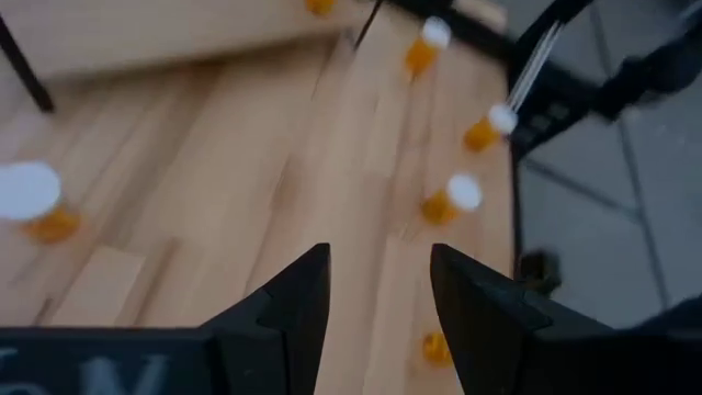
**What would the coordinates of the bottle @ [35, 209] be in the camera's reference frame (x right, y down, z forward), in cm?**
(-22.6, 0.6, 24.9)

